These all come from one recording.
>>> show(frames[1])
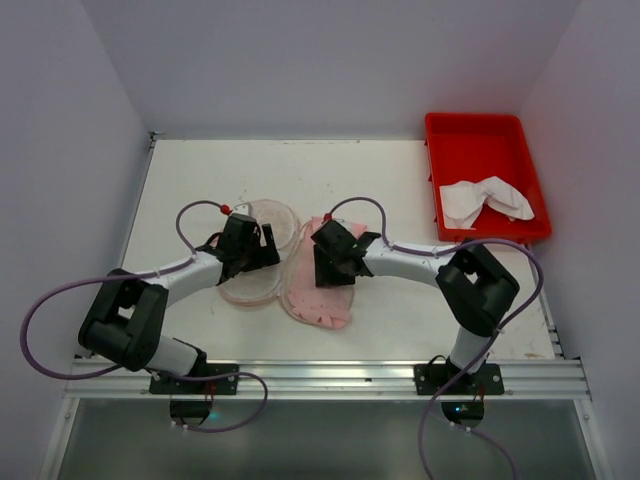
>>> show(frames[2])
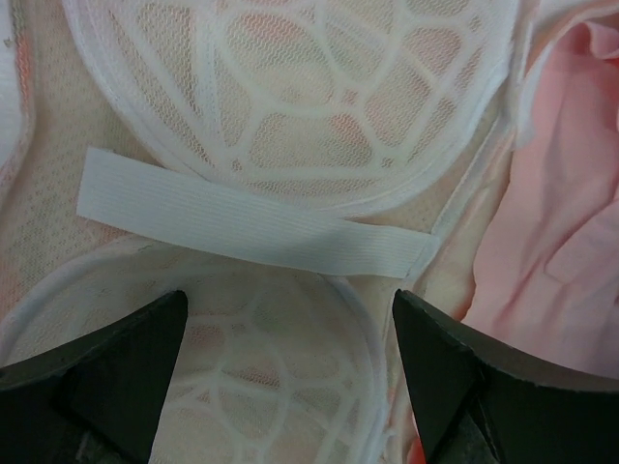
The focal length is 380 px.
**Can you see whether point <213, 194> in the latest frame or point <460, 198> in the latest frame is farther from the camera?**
point <460, 198> in the latest frame

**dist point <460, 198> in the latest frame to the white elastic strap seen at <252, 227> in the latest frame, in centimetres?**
9.8 centimetres

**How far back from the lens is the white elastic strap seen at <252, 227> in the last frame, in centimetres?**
15.3 centimetres

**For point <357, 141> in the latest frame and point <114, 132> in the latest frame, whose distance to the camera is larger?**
point <357, 141> in the latest frame

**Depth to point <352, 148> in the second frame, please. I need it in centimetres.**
15.7 centimetres

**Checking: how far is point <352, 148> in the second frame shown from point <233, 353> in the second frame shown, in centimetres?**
10.1 centimetres

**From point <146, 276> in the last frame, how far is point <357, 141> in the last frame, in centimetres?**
10.0 centimetres

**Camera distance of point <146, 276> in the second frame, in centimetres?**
14.5 centimetres

